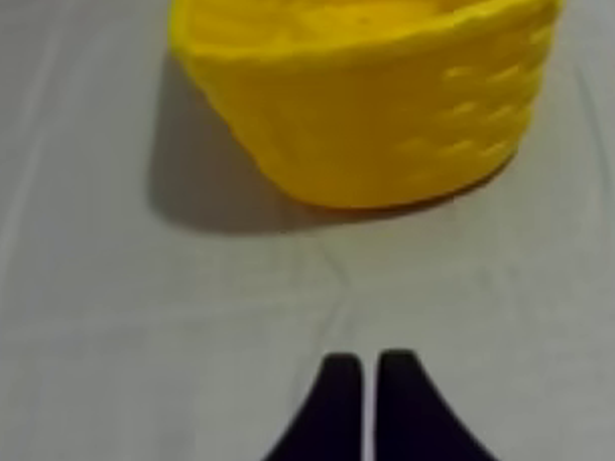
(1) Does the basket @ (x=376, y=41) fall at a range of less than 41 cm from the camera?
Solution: Yes
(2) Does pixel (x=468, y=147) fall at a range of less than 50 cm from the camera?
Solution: Yes
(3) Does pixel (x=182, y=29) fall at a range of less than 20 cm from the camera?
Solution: No
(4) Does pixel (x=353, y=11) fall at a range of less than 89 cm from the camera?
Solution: Yes
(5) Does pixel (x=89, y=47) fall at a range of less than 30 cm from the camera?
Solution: No
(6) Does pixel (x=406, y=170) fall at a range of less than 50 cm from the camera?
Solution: Yes
